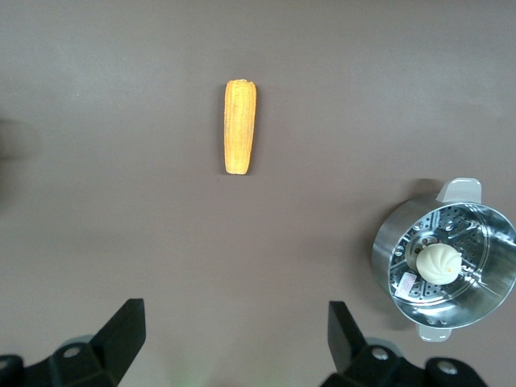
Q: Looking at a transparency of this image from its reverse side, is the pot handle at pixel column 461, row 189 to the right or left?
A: left
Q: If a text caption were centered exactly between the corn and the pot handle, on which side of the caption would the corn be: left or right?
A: left
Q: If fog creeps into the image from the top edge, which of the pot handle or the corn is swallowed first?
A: the corn
